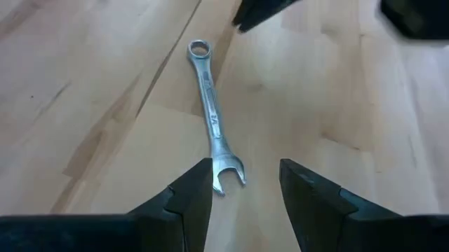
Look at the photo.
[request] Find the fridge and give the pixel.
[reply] I'd need a view that shows the fridge, and this one doesn't.
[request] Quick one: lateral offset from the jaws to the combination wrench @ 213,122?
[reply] Left: 19 mm
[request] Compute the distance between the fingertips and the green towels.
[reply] I don't see any green towels in this image.
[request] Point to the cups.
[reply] I can't spot any cups.
